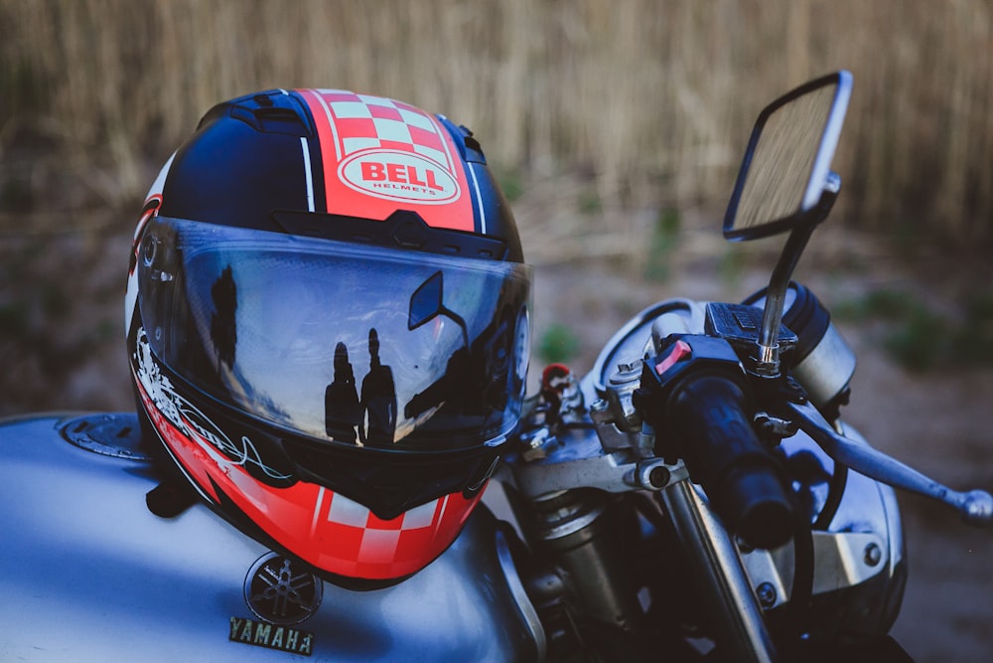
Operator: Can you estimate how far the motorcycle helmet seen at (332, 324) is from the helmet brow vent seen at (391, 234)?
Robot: Between the helmet brow vent seen at (391, 234) and the motorcycle helmet seen at (332, 324), the distance is 6.7 cm.
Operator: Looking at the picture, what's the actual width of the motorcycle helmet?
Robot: Side to side, the width of the motorcycle helmet is about 23.4 cm.
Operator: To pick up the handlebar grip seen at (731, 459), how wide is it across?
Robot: The handlebar grip seen at (731, 459) has a width of 3.5 cm.
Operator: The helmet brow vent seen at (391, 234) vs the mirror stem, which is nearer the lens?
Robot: Comparing how far the helmet brow vent seen at (391, 234) and the mirror stem are from the camera, the nearer is the mirror stem.
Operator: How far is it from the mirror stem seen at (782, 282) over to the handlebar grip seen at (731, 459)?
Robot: A string stretched from the mirror stem seen at (782, 282) to the handlebar grip seen at (731, 459) would measure 10.9 cm.
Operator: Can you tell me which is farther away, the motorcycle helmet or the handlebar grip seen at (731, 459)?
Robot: As for the motorcycle helmet and the handlebar grip seen at (731, 459), the farther away is the motorcycle helmet.
